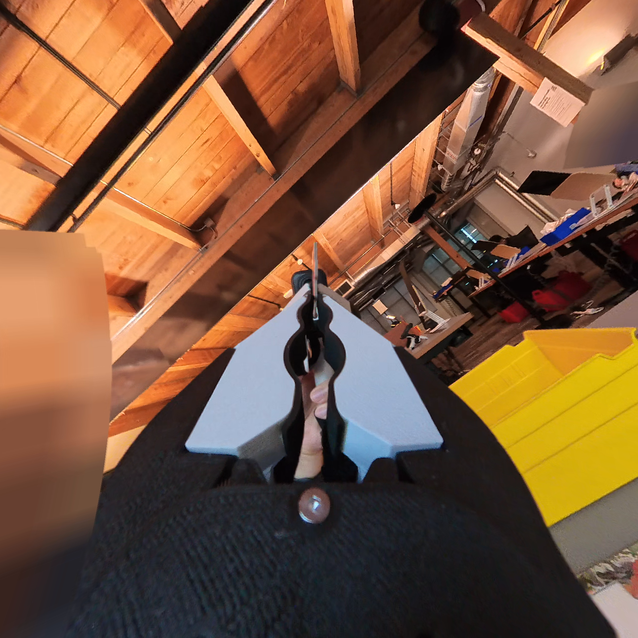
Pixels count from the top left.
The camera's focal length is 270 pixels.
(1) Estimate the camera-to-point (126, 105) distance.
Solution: 1.68 metres
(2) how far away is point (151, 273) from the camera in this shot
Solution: 3.39 metres
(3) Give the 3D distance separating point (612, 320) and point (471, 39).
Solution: 3.68 metres
